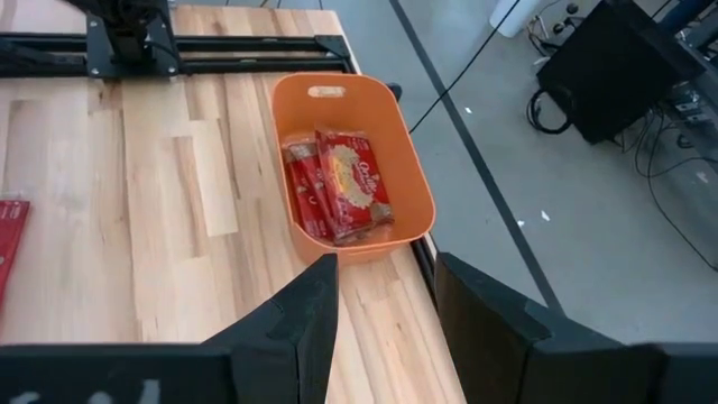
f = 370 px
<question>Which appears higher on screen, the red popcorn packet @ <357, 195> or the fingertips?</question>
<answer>the red popcorn packet @ <357, 195></answer>
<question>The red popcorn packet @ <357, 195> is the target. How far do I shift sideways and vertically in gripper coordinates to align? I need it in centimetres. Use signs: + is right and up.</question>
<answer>[-0.9, -11.7]</answer>
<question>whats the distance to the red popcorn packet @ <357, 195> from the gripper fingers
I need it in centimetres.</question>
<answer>41.3</answer>
